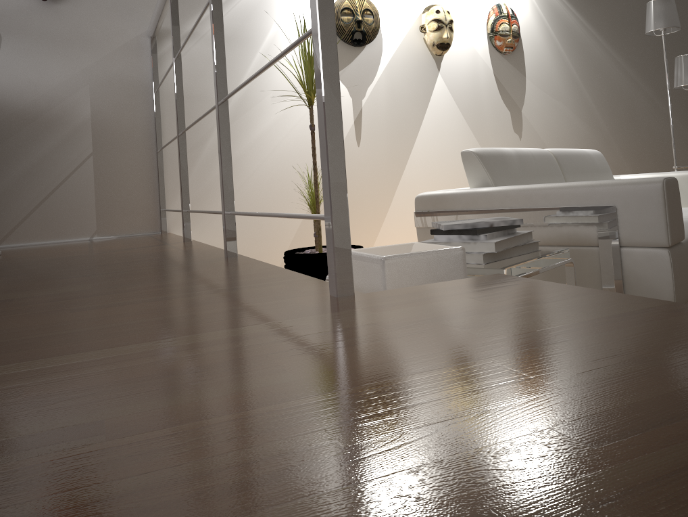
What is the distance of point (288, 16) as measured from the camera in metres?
3.15

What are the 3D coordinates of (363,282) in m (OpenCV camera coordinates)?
(0.04, 0.05, 1.21)

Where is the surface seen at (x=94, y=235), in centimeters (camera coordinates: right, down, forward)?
(-120, -11, 288)

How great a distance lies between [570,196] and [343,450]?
5.61 ft

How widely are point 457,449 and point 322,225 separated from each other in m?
2.98

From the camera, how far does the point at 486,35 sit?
369 centimetres

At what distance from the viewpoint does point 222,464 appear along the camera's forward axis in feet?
1.24

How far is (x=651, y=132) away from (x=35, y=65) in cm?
409

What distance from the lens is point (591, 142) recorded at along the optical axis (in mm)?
4093

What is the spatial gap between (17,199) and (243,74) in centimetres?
126

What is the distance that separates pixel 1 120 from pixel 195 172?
914 mm

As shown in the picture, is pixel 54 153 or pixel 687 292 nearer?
pixel 687 292

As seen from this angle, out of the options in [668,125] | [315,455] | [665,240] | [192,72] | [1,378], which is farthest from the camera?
[668,125]

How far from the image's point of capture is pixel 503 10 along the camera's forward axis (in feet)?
12.0

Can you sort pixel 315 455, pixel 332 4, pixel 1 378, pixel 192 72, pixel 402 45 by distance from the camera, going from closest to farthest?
pixel 315 455
pixel 1 378
pixel 332 4
pixel 192 72
pixel 402 45

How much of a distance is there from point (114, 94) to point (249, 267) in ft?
6.41

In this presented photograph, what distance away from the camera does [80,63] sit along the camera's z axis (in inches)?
109

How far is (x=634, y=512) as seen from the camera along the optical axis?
0.30 m

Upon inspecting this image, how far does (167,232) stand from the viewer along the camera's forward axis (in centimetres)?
301

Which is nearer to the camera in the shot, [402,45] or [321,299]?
[321,299]

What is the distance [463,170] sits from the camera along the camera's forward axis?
3.68 meters

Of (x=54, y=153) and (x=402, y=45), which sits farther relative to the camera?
(x=402, y=45)

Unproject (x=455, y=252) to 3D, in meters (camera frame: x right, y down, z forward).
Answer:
(0.22, -0.01, 1.19)
